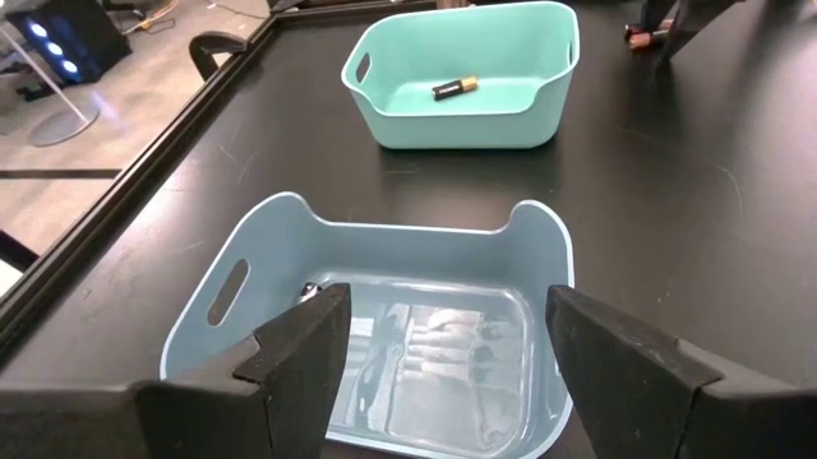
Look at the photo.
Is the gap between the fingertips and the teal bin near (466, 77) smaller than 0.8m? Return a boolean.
True
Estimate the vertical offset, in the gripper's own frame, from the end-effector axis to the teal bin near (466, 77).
0.064m up
